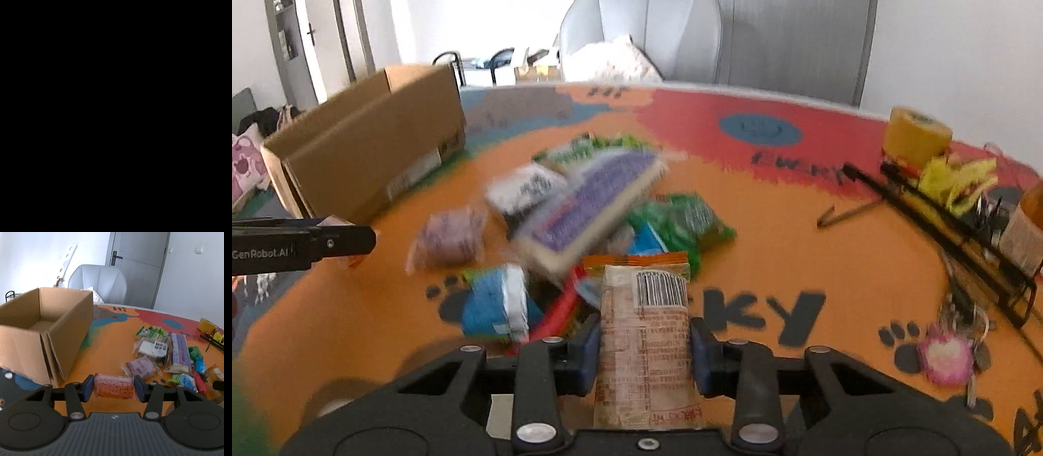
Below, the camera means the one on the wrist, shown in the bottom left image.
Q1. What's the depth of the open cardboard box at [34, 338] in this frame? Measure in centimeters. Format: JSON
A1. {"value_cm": 11.7}

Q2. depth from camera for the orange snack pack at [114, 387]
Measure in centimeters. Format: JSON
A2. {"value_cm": 13.4}

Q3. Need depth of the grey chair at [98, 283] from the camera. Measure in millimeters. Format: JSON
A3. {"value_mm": 999}

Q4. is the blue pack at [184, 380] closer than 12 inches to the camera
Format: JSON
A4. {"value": true}

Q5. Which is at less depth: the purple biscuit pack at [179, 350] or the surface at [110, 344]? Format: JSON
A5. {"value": "purple biscuit pack at [179, 350]"}

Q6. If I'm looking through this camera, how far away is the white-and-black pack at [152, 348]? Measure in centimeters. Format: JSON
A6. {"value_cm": 25.8}

